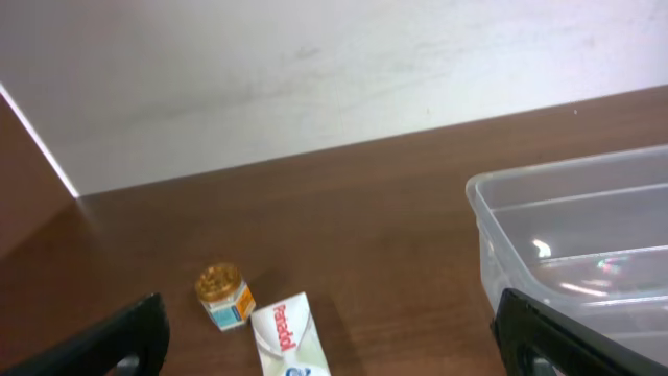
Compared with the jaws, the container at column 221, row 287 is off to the left.
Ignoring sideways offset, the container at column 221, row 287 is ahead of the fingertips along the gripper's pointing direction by 15 centimeters.
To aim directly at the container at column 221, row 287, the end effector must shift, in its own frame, down.
